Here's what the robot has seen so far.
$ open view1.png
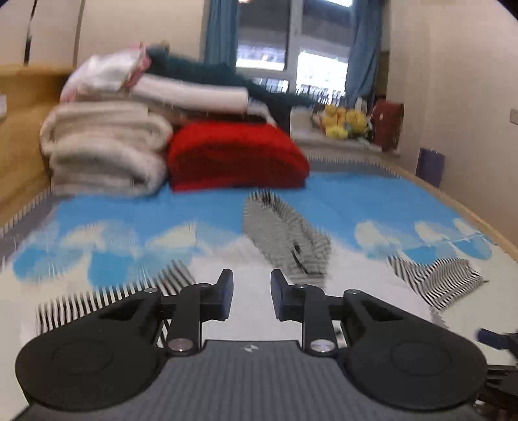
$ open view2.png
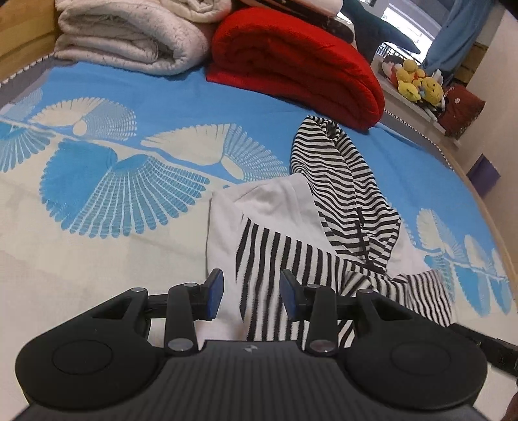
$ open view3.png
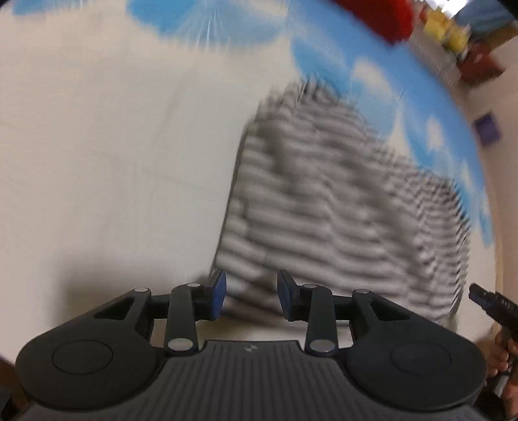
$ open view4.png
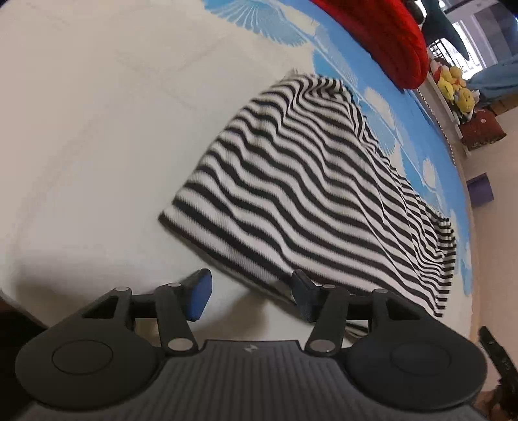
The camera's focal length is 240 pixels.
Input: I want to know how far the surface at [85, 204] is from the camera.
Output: 13.2 centimeters
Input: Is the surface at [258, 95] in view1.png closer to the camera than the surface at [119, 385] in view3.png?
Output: no
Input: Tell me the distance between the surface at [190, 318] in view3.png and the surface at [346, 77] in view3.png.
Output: 50.0 centimeters
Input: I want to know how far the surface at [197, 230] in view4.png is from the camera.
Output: 16.8 centimeters
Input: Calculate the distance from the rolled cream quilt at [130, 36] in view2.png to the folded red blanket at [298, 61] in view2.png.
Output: 49.2 centimeters
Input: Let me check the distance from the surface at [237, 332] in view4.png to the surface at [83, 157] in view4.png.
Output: 17.3 centimeters
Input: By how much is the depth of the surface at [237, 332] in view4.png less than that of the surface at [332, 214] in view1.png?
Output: 68.3 centimeters
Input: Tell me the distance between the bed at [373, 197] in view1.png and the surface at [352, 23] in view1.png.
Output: 197.1 centimeters
